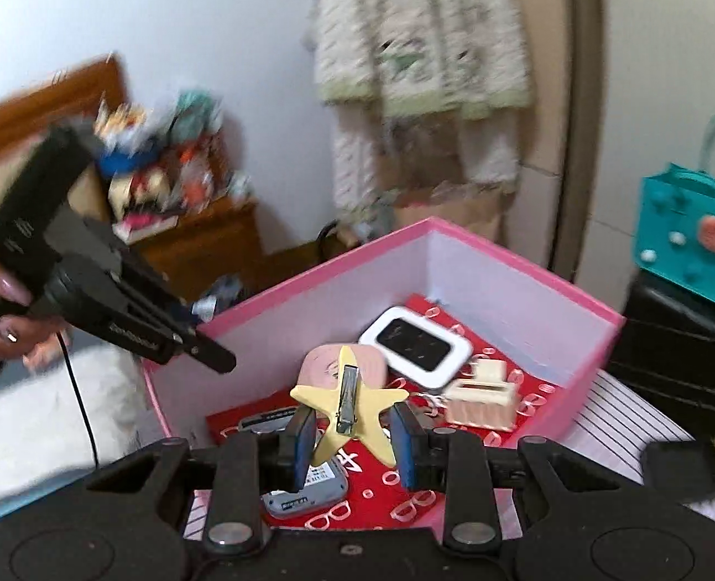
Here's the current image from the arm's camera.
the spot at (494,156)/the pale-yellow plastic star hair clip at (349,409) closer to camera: the pale-yellow plastic star hair clip at (349,409)
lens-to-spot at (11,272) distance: 6.6 inches
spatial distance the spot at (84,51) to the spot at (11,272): 52.8 inches
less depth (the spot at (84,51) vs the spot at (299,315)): the spot at (299,315)
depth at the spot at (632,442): 11.3 inches
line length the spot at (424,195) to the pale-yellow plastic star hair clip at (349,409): 47.5 inches
